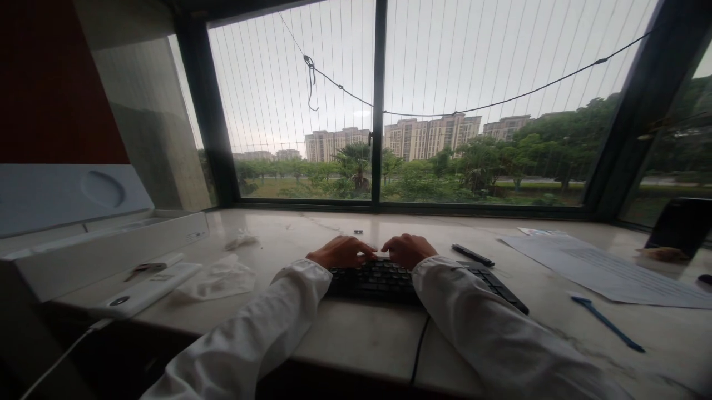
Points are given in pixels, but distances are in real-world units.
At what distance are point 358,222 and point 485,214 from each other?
637mm

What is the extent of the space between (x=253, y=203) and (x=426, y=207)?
1.123 m

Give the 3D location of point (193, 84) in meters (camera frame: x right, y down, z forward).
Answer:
(-0.764, -0.754, 0.852)

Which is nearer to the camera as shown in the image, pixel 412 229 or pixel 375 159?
pixel 412 229

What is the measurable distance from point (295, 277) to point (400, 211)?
70.8 centimetres

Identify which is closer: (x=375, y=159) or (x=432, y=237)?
(x=432, y=237)

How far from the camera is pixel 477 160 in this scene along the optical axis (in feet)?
23.109

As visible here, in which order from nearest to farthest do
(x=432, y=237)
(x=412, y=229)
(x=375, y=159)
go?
(x=432, y=237)
(x=412, y=229)
(x=375, y=159)

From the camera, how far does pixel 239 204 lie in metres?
1.210

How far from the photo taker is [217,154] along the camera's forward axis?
1056 millimetres

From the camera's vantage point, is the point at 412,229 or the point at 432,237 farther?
the point at 412,229

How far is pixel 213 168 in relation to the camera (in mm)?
1086

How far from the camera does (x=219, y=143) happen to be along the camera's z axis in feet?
3.368

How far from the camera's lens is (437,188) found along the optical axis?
512.3 centimetres

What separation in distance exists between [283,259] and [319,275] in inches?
8.61

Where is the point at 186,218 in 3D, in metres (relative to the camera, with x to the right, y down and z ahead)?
(-0.550, 0.088, 0.590)

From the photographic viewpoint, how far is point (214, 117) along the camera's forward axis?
0.958 meters

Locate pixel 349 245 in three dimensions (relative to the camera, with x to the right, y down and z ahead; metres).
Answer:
(0.005, 0.133, 0.375)

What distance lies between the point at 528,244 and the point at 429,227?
0.925ft

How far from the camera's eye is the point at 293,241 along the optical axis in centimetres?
59.3

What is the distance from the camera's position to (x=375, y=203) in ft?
2.879

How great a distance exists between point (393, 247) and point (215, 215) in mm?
1309

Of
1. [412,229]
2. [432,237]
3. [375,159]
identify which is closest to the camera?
[432,237]
